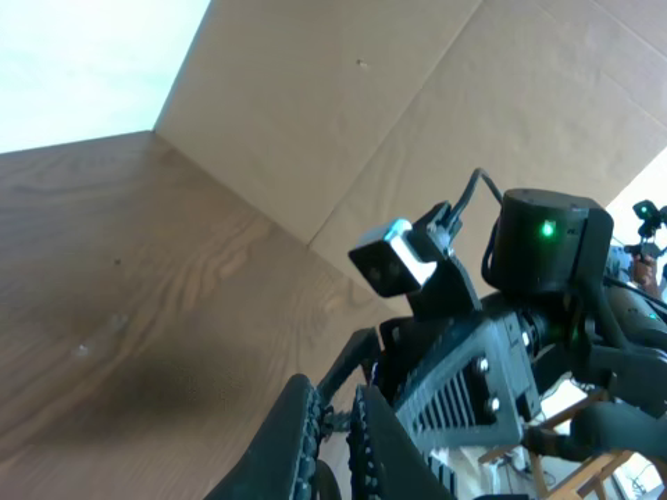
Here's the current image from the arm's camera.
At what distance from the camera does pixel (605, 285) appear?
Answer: 11.9 inches
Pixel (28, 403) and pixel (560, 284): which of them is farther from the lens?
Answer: Pixel (28, 403)
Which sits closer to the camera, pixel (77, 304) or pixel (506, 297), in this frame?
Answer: Pixel (506, 297)
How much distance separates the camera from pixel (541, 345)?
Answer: 11.5 inches
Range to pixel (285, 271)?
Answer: 33.0 inches
